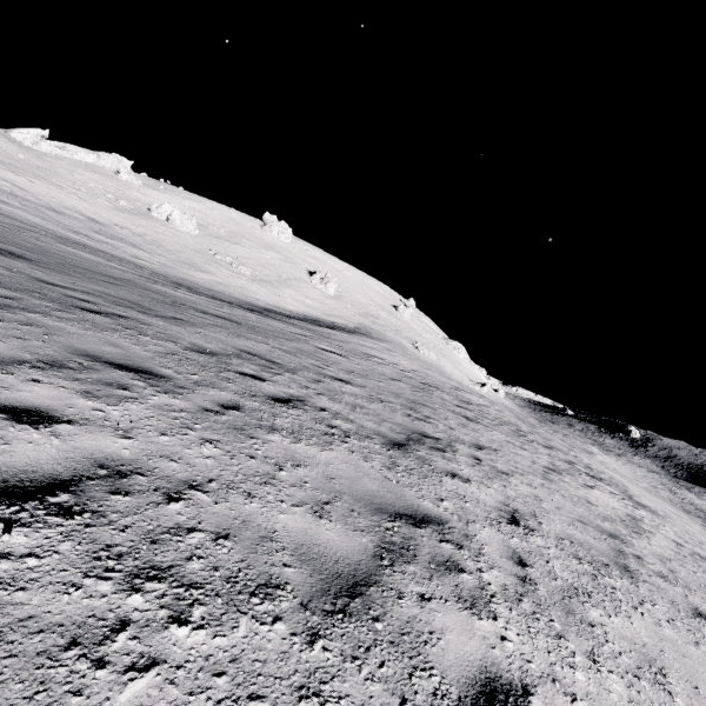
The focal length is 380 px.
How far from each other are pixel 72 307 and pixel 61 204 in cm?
4283

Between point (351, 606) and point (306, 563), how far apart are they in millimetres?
449

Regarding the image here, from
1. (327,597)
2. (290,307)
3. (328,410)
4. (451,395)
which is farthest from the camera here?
(290,307)

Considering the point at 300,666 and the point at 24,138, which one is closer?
the point at 300,666

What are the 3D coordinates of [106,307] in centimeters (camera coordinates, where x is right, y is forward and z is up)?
(-522, 810, 96)

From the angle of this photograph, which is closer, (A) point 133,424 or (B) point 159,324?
(A) point 133,424

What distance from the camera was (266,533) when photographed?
3008 mm

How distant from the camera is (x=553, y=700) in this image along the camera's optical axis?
103 inches

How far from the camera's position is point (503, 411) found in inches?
910

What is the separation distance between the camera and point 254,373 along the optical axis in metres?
7.49

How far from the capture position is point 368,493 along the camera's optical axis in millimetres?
4431

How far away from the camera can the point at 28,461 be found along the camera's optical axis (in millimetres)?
2695

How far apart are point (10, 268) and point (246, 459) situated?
8318 millimetres

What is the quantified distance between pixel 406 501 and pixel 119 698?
11.4 feet

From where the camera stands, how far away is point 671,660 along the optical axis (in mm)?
3938

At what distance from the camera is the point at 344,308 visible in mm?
62778

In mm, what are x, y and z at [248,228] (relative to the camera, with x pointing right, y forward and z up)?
(-20656, 75203, 24694)

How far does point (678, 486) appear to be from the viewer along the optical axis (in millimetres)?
55206

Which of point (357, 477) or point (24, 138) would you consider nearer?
point (357, 477)

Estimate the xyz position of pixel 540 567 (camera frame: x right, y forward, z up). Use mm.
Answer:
(2297, 4578, -2624)

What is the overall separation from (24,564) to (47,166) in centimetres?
6812

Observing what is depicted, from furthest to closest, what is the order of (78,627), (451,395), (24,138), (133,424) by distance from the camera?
(24,138) → (451,395) → (133,424) → (78,627)

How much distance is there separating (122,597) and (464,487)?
5.15 meters
